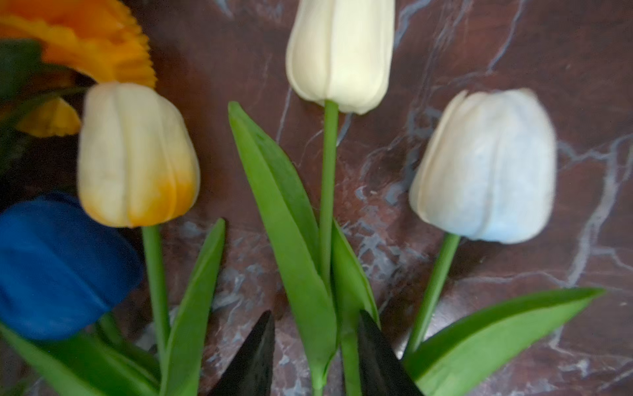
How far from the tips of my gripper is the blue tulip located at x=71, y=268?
Approximately 0.088m.
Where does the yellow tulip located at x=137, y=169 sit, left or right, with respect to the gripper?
Left!
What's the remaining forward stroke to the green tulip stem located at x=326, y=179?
Still 0.011m.
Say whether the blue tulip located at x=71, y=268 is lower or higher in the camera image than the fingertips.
The blue tulip located at x=71, y=268 is higher in the camera image.
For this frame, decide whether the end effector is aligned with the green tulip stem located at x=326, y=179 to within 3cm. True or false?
false
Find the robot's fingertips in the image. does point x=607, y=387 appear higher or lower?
Point x=607, y=387 is lower in the image.
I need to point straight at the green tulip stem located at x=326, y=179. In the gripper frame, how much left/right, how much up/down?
It's 0.005m right and 0.058m up in the gripper's frame.
